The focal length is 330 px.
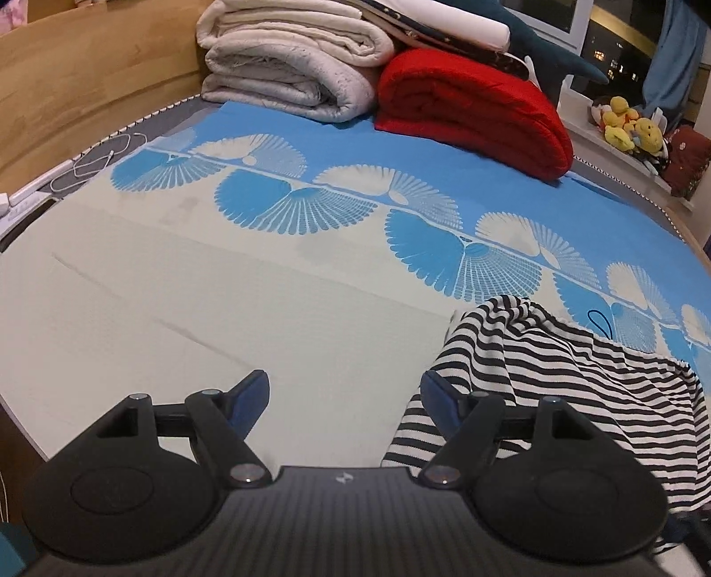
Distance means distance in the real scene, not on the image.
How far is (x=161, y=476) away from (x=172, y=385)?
0.282m

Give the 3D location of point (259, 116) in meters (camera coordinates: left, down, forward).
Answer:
(0.248, -0.498, 0.794)

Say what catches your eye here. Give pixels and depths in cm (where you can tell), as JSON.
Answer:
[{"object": "white cable", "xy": [102, 156]}, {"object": "red blanket", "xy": [476, 111], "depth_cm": 72.5}]

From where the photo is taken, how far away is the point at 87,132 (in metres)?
0.588

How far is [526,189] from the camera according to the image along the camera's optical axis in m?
0.738

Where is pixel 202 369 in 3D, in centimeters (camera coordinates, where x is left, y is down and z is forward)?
(15.0, 7.6, 30.8)

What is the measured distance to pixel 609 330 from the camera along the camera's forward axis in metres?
0.431

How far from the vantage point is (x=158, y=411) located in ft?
0.269

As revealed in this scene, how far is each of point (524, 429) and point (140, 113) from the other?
111.4 cm

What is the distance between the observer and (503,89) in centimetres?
65.4

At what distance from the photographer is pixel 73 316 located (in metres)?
0.319

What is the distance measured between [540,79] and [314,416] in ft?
3.793

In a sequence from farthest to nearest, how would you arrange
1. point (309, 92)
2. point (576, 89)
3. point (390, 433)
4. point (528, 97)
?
1. point (576, 89)
2. point (309, 92)
3. point (528, 97)
4. point (390, 433)

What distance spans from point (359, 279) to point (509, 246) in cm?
30.6

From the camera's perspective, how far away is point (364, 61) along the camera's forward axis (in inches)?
29.42

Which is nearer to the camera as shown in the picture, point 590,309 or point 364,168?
point 590,309

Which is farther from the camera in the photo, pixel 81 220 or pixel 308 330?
pixel 81 220

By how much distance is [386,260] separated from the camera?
461 mm
